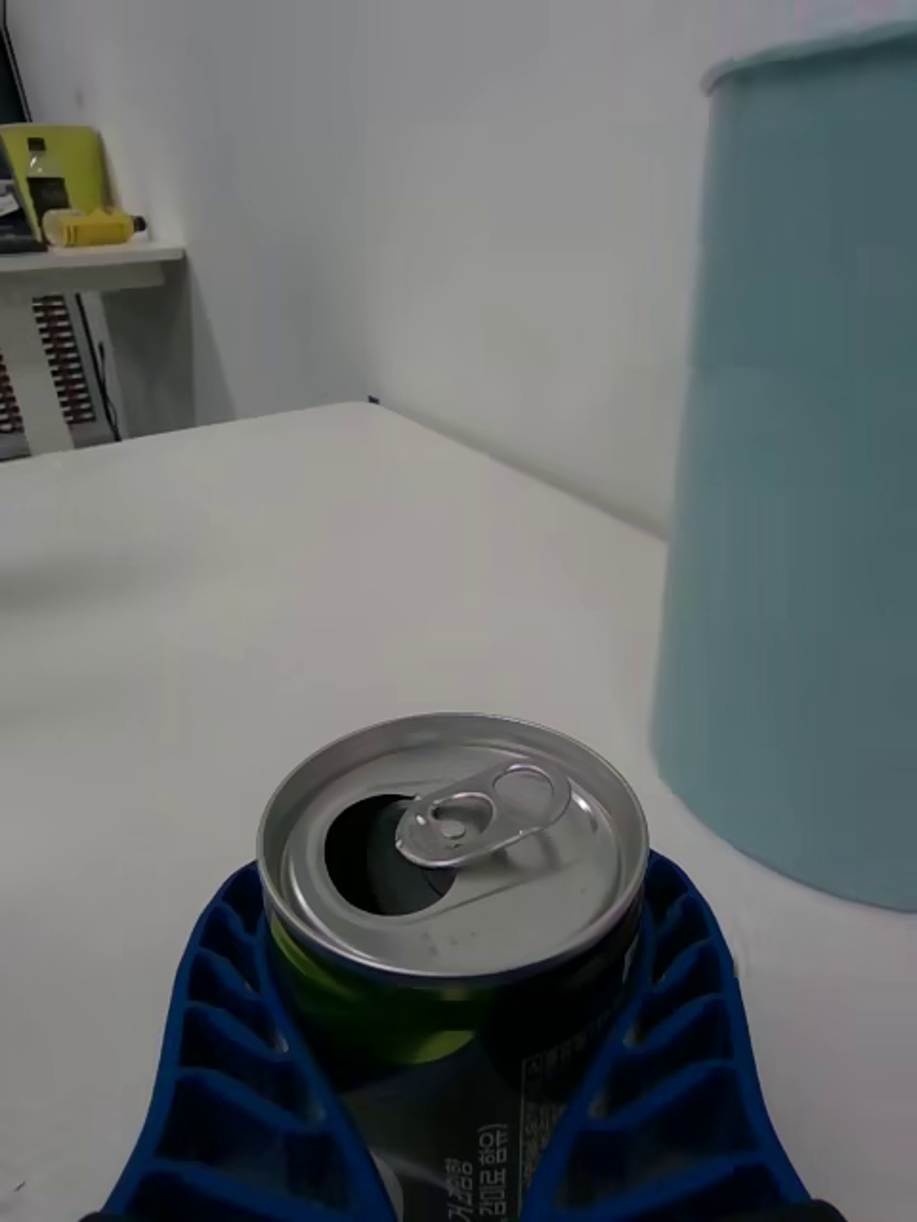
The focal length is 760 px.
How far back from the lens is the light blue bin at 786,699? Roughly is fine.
About 22 cm.

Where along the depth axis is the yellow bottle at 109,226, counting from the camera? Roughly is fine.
About 141 cm.

